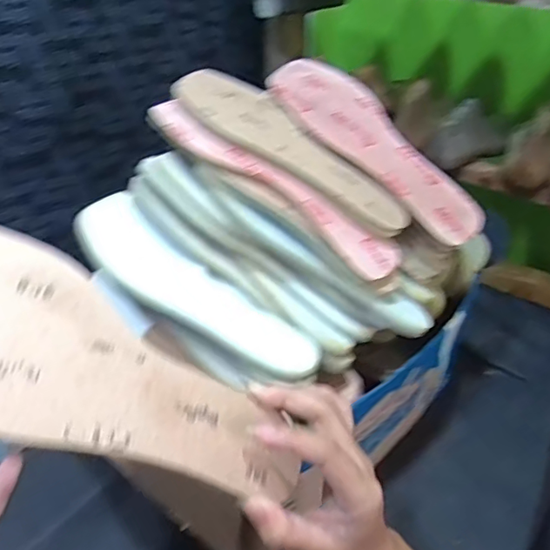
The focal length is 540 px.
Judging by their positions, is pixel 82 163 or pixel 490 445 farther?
pixel 82 163

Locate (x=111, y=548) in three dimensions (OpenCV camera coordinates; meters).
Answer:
(-0.155, 0.260, 0.522)

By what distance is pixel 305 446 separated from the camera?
11.09 inches

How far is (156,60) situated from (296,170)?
42.8 centimetres

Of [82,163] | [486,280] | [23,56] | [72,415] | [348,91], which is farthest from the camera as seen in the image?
[486,280]

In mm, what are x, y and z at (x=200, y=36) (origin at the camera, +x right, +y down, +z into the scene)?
(-111, -356, 804)

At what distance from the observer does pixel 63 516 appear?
1.701 feet

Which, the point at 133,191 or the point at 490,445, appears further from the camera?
the point at 490,445

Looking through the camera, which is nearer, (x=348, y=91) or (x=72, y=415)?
(x=72, y=415)

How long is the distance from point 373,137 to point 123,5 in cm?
41.4

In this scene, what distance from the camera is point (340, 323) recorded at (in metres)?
0.45

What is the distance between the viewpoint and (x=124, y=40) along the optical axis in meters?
0.71

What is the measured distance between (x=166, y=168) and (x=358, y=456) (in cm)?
28.5

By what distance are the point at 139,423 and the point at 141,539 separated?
33.9 cm

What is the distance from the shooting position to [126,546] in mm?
527

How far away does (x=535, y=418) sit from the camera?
646 mm

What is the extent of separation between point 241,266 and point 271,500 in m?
0.22

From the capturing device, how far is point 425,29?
0.97 meters

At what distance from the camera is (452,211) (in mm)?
477

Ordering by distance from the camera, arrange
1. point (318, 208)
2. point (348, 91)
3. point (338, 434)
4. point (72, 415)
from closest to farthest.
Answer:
point (72, 415) → point (338, 434) → point (318, 208) → point (348, 91)

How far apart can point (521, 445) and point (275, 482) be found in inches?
16.97

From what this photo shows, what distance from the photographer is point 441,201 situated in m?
0.48

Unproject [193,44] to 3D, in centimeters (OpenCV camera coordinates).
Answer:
(-12.1, -34.3, 80.2)
